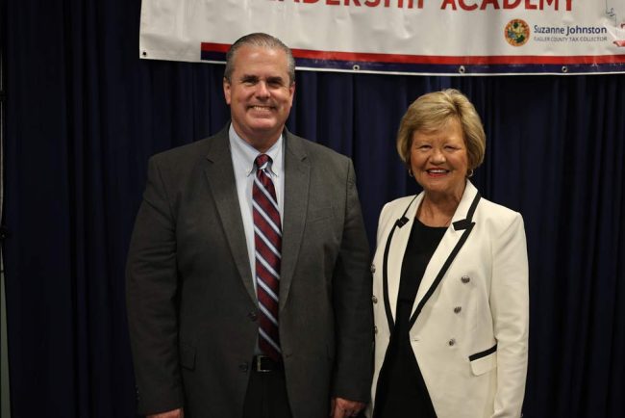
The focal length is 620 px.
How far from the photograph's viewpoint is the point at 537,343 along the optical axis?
8.98ft

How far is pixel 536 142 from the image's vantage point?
2.70 meters

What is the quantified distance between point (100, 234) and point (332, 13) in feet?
4.17

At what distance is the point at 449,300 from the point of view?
1.77 m

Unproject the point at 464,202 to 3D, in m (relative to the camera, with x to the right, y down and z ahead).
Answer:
(0.46, -0.02, 1.84)

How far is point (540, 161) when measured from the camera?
2705 mm

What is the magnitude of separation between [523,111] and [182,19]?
1487 millimetres

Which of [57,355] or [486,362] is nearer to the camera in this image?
[486,362]

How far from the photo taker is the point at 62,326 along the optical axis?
7.98 feet

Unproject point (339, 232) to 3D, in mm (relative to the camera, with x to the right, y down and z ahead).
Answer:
(84, 72, 1896)

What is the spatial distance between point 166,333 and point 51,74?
119cm

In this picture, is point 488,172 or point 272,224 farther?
point 488,172

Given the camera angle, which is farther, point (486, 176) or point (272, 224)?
point (486, 176)

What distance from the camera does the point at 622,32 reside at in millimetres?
2561

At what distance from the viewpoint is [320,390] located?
188cm

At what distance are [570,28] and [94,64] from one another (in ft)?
6.33

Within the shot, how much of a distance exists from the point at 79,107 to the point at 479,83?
1646 millimetres

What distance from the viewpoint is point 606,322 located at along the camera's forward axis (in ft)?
8.93

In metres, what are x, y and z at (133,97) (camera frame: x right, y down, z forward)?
(-0.71, -0.44, 2.45)

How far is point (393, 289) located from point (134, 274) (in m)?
0.76

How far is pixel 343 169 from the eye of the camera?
1972mm
